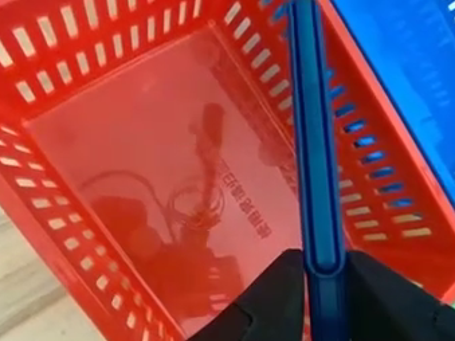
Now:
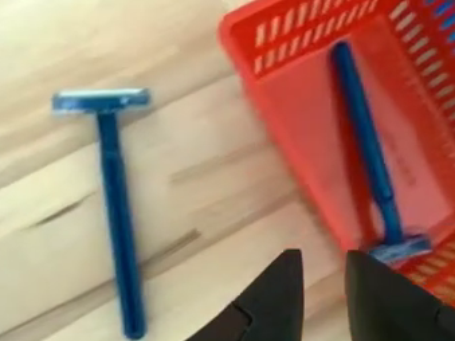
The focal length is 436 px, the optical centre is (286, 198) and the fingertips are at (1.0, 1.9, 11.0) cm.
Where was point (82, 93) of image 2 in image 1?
out of view
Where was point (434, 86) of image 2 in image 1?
[283, 110]
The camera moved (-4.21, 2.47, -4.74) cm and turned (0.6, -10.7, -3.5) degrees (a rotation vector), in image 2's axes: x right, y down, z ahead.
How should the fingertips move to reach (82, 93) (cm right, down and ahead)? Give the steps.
In image 1: out of view, so can't triangulate
Depth by eye ≈ 19.1 cm
Right of the camera = (x − centre x) × depth ÷ focal length = (82 − 286) × 19.1 ÷ 436 = -8.9 cm
Down from the camera = (y − centre y) × depth ÷ focal length = (93 − 198) × 19.1 ÷ 436 = -4.6 cm
Offset = (right, down, depth) − fingertips = (-8.9, -4.6, 19.1) − (1.0, 1.9, 11.0) = (-9.9, -6.5, 8.1) cm
Between the fingers? no
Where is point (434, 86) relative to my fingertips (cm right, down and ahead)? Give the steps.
In image 1: (283, 110)
Lens distortion: small
With the camera's turn undone = (283, 110) rotated by (-0.6, 10.7, 3.5) degrees = (371, 116)
Parallax in x = 371 − 434 = -63 px
Pixels from centre = 371 − 286 = 85 px
Depth = (focal length × move right − pixels from centre × move ahead) ÷ parallax = (436 × (-4.21) − 85 × (-4.74)) ÷ (-63) = (-1835.56 − (-402.9)) ÷ (-63) = -1432.66 ÷ (-63) = 22.7 cm
Right of the camera = (x − centre x) × depth ÷ focal length = (434 − 286) × 22.7 ÷ 436 = 7.7 cm
Down from the camera = (y − centre y) × depth ÷ focal length = (86 − 198) × 22.7 ÷ 436 = -5.8 cm
Offset = (right, down, depth) − fingertips = (7.7, -5.8, 22.7) − (1.0, 1.9, 11.0) = (6.7, -7.7, 11.7) cm
Between the fingers? no
